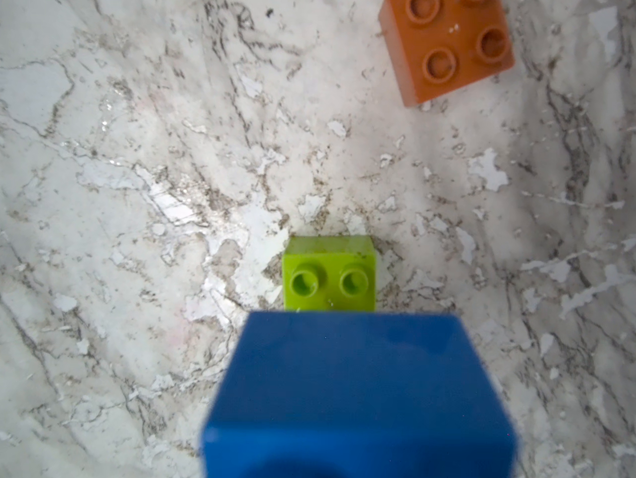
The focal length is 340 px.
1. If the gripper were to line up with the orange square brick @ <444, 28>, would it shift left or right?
Right, that's it.
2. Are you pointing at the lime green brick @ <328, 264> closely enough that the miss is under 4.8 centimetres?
Yes.
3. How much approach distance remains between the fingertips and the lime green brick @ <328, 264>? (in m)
I'd say 0.028 metres.
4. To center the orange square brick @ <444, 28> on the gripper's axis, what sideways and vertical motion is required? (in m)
It's 0.031 metres to the right and 0.086 metres up.
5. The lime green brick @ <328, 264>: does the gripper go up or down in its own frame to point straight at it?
In the gripper's own frame, pointing straight at the lime green brick @ <328, 264> requires the gripper to move up.
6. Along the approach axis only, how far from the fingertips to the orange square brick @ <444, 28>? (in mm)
About 48 millimetres, forward only.
